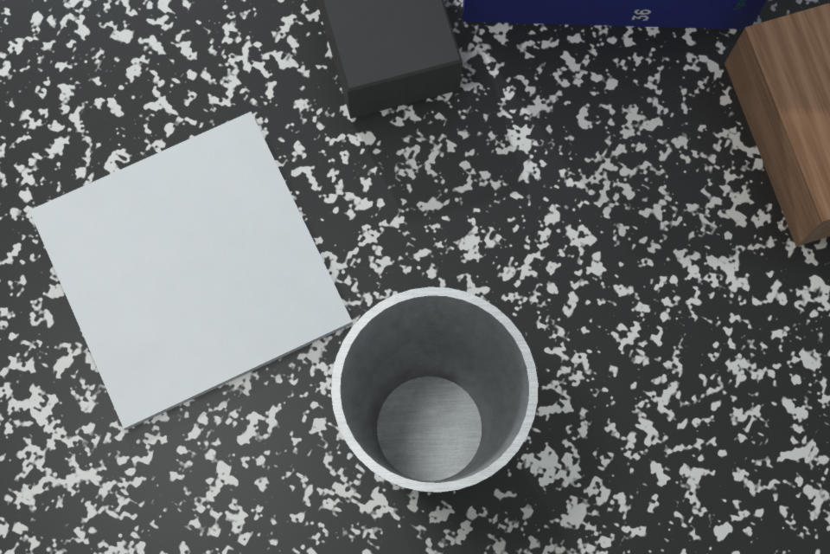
Measure the straight-line distance from the block at (790,112) to the tile at (189,269). (Unit: cm)
25.6 centimetres
What's the distance from my viewpoint to the tile at (189,269)? (Unit: cm)
57.3 centimetres
Determine whether the cup at (434,389) is located at a distance greater than 30 centimetres from the camera. True or false?
true
